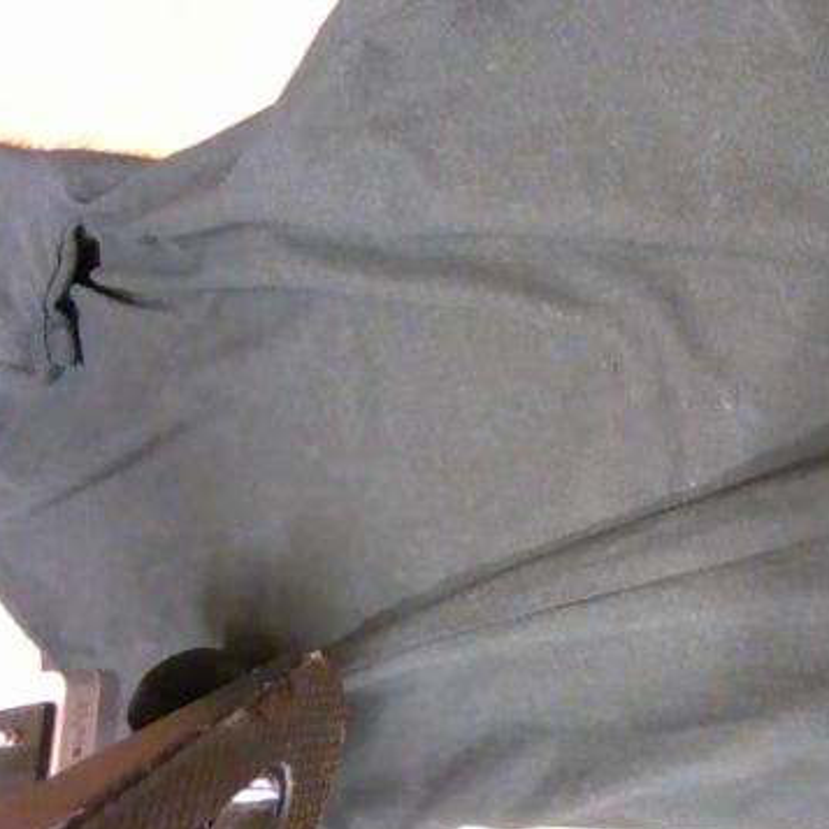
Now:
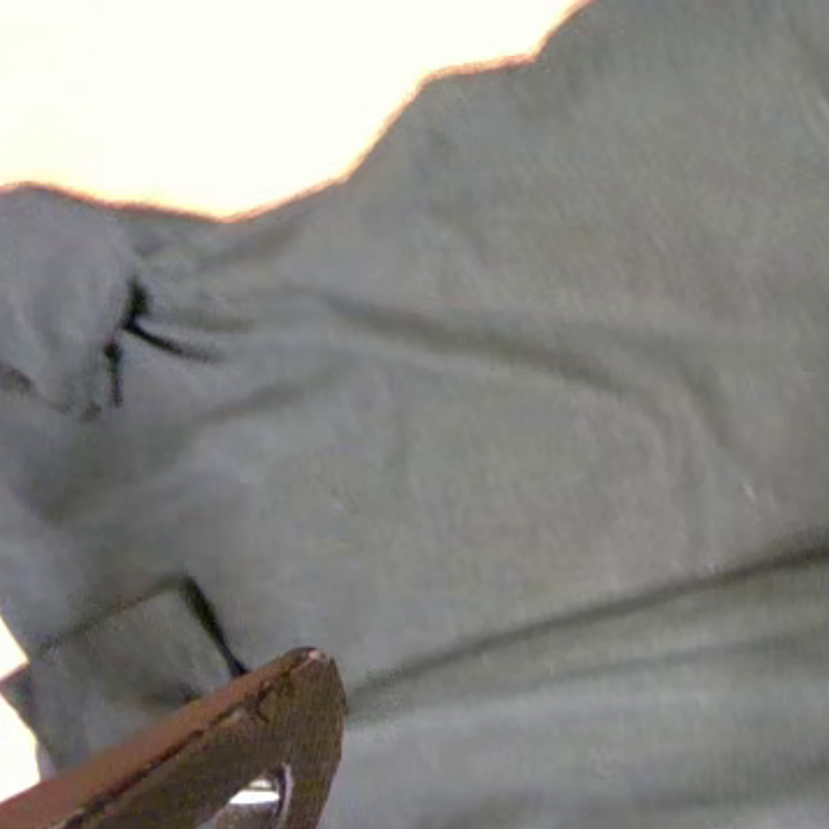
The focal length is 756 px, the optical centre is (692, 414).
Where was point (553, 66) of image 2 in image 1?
out of view
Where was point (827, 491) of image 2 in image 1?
[808, 397]
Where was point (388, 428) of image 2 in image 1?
[354, 366]
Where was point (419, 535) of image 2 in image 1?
[396, 474]
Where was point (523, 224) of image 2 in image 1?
[472, 136]
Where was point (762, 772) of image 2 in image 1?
[758, 687]
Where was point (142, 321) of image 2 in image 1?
[94, 274]
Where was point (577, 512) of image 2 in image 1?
[553, 438]
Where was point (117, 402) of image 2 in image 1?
[79, 360]
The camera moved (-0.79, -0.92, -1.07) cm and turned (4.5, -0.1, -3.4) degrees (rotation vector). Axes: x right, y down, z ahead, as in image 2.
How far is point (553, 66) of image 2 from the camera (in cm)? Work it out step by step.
Match in image 1: out of view, so can't triangulate
Depth ≈ 25.3 cm
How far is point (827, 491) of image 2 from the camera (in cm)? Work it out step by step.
Match in image 1: (808, 397)
Lens distortion: small
Corrected for the turn = (808, 397) rotated by (-4.5, 0.1, 3.4) degrees = (809, 463)
Shift in y = 463 − 491 = -28 px
Pixels from centre = 463 − 414 = 49 px
Depth = (focal length × move down − pixels from centre × move ahead) ÷ shift = (756 × (-0.92) − 49 × (-1.07)) ÷ (-28) = (-695.52 − (-52.43)) ÷ (-28) = -643.09 ÷ (-28) = 23.0 cm
